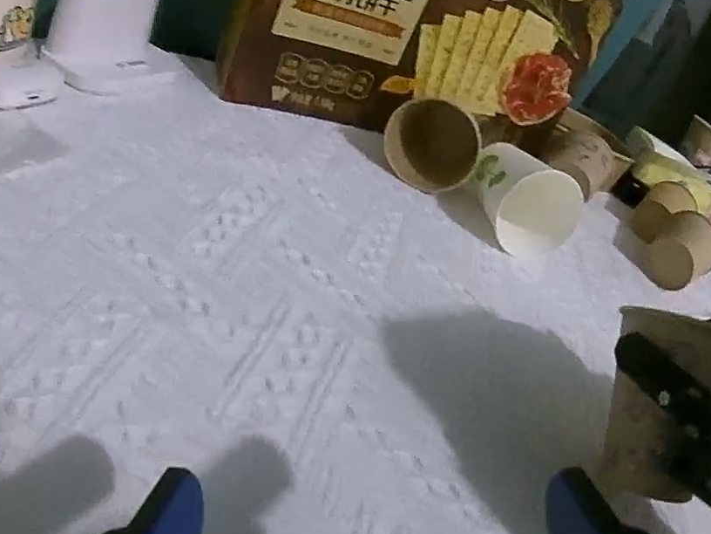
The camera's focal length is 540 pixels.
[request] Printed on a clear overhead transparency and flipped over, which side of the lamp would the white cup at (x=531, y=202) show up on, left or right?
[reply] left
[request] Which way should I push the white cup to get it closer to the lamp: right or left, from the camera's view?
[reply] left
